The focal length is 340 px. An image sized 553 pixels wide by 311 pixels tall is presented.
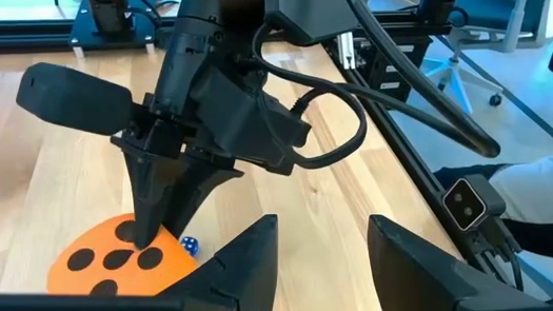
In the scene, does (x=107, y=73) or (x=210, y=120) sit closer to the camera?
(x=210, y=120)

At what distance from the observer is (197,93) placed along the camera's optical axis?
21.1cm

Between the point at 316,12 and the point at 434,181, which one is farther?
the point at 434,181

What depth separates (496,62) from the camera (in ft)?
6.491

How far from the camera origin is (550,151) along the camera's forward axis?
1.477 metres

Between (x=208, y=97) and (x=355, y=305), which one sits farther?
(x=355, y=305)

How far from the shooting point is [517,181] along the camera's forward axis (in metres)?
0.574

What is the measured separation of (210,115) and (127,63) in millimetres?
389

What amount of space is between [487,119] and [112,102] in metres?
1.796

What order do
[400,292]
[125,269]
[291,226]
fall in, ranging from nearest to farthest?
[400,292], [125,269], [291,226]

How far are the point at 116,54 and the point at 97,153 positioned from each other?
0.705ft

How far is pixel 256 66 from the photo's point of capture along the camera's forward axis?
222 millimetres

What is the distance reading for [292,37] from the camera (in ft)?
0.582

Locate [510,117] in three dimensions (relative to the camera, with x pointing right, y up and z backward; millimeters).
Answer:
(1145, 186, -1624)

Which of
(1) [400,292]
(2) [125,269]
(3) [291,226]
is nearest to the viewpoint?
(1) [400,292]

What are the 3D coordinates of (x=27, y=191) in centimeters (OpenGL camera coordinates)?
(-25.6, -3.7, -35.6)

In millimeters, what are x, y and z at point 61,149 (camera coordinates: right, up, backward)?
(-247, 7, -399)

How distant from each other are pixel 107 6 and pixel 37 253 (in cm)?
37.3

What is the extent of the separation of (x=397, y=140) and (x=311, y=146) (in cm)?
11.4

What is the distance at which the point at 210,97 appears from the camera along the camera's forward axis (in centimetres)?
20.7

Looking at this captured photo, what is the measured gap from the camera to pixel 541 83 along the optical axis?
6.089 feet

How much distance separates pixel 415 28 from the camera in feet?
2.091
